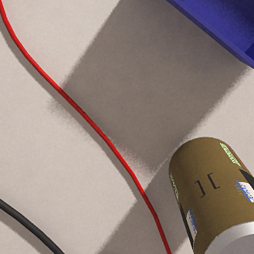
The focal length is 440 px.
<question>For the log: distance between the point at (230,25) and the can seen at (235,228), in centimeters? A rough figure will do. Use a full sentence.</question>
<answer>The straight-line distance between the point at (230,25) and the can seen at (235,228) is 15 cm.</answer>
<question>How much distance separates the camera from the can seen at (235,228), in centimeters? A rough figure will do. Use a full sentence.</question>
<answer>The can seen at (235,228) is at a depth of 22 cm.</answer>
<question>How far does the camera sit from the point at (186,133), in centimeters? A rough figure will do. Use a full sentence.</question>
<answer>The depth of the point at (186,133) is 34 cm.</answer>
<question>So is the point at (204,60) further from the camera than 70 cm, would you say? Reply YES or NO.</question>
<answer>NO</answer>
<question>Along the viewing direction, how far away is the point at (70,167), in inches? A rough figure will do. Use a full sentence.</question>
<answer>In camera coordinates, the point at (70,167) has a depth of 14 in.</answer>
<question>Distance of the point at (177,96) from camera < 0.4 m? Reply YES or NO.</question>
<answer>YES</answer>
